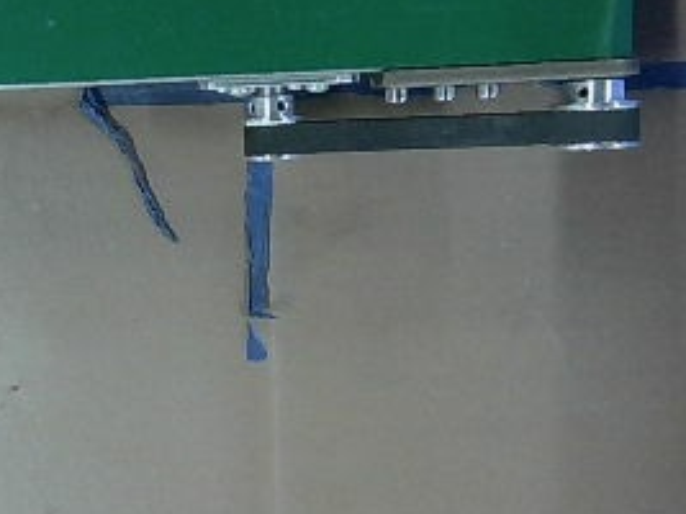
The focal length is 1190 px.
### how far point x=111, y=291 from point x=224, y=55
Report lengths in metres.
They're about 0.117 m apart.

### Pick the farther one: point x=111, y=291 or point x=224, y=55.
The more distant is point x=111, y=291.

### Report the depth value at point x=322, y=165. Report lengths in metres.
Estimated at 0.437 m.

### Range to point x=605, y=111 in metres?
0.375 m, roughly.

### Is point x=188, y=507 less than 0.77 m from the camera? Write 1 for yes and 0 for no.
1

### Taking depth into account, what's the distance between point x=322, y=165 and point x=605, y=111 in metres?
Estimated: 0.107 m.

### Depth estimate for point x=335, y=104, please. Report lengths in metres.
0.385 m or so.

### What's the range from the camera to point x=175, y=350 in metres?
Point x=175, y=350 sits about 0.440 m away.

